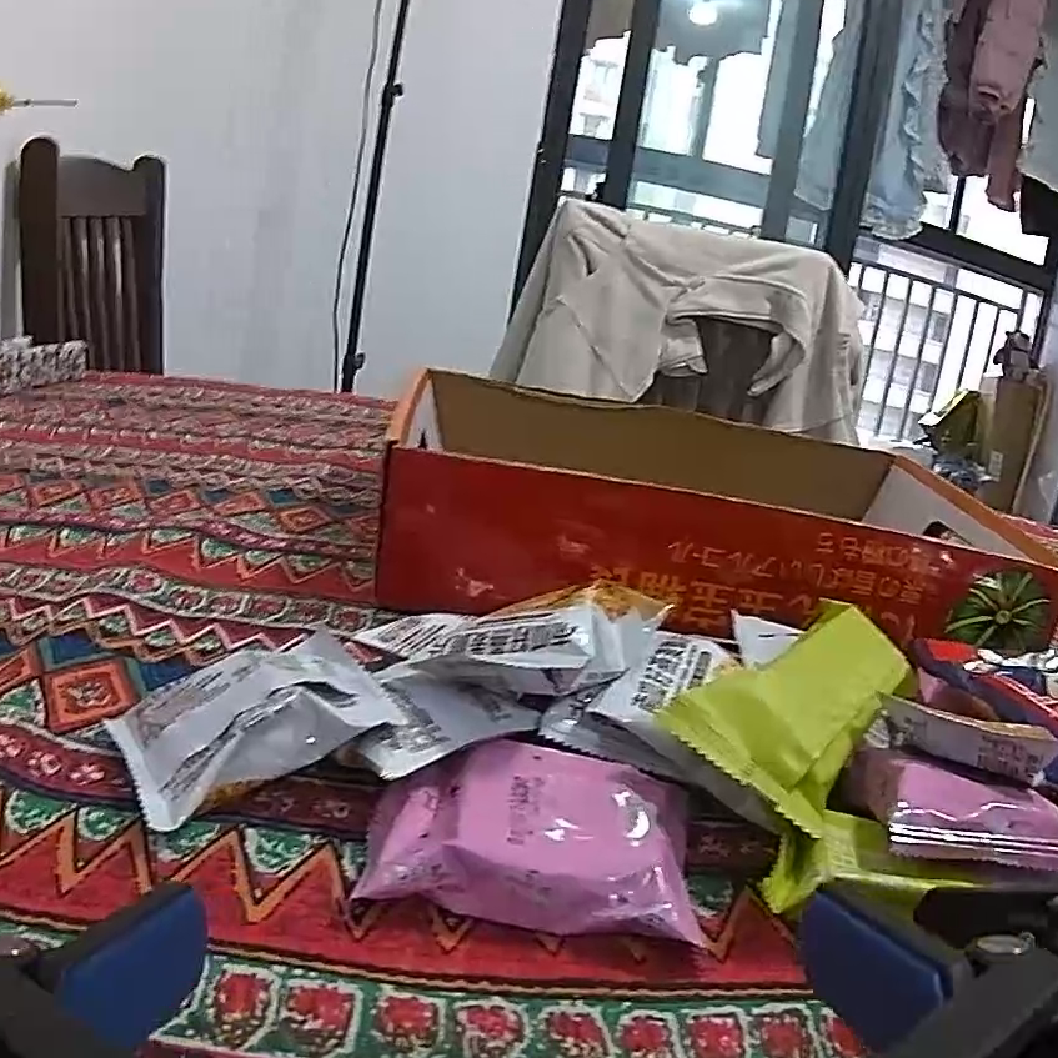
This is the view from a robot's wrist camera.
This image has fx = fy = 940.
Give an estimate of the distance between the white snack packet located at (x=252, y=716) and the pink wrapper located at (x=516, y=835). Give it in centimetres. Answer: Roughly 7.9 centimetres.
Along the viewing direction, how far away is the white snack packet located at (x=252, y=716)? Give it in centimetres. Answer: The camera is 24.8 centimetres from the white snack packet located at (x=252, y=716).
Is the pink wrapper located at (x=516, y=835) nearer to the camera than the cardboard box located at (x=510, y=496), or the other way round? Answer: Should be the pink wrapper.
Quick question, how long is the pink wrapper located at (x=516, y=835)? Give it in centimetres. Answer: close to 8.2 centimetres
